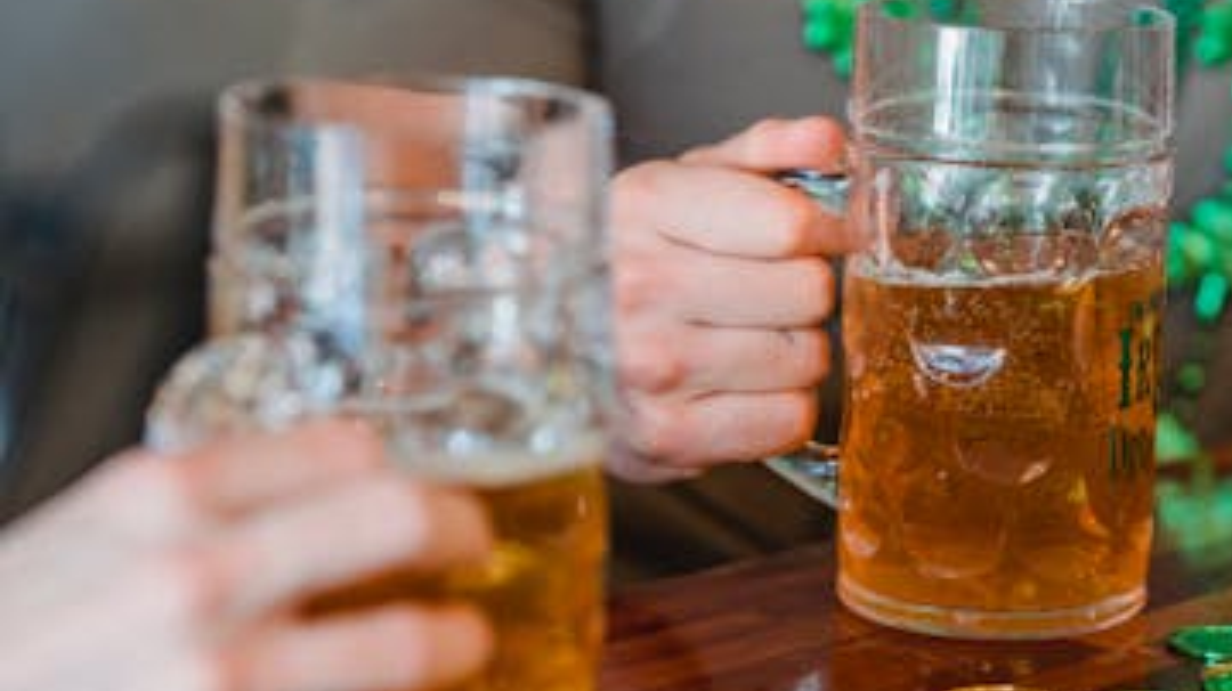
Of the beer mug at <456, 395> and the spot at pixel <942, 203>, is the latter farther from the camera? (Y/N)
Y
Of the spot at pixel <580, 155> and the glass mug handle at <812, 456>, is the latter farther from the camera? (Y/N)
Y
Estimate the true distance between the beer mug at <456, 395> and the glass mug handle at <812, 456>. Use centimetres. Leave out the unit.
28.0
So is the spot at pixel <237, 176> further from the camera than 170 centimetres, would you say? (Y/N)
N
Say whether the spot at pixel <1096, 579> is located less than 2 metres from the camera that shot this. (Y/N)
Y
